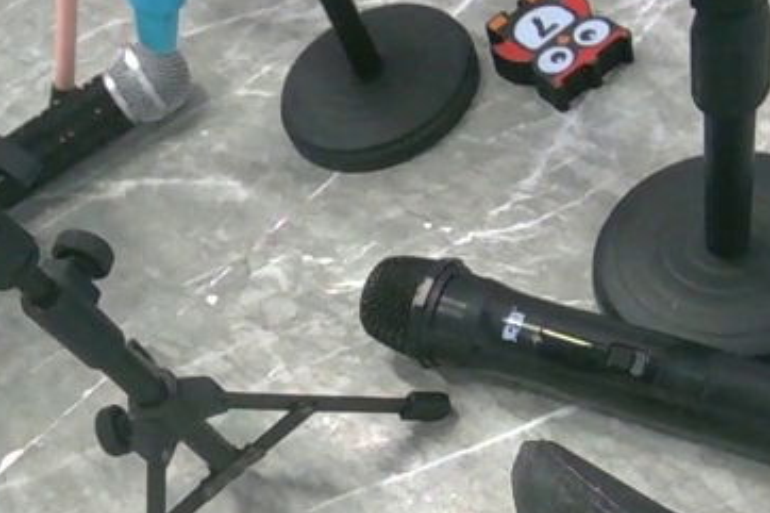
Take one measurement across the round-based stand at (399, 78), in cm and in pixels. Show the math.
Physical size ≈ 11.4 cm
Edge pixels: (289, 137), (473, 40)
Size in the image = √((473 − 289)² + (137 − 40)²) = 208 px
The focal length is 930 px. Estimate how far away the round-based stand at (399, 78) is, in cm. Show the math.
Distance = focal length × physical size / size in the image = 930 × 11.4 / 208 = 51.0 cm
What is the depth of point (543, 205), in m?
0.451
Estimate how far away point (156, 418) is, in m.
0.370
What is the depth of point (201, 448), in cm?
39.5
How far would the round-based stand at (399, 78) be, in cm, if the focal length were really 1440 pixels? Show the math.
Distance = focal length × physical size / size in the image = 1440 × 11.4 / 208 = 78.9 cm
